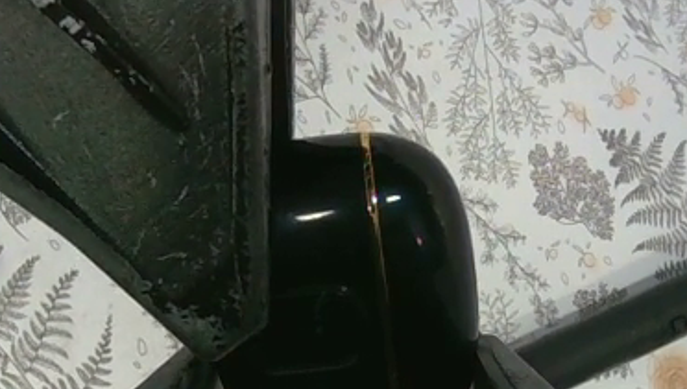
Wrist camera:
What's the depth of the point at <342, 52> in this frame? Give it in cm. Answer: 48.3
What distance is the point at <71, 334> from the camera at? Give it in cm. Answer: 39.2
Can you tell how far the point at <647, 378> is from the camera? Give it in cm. Answer: 48.8
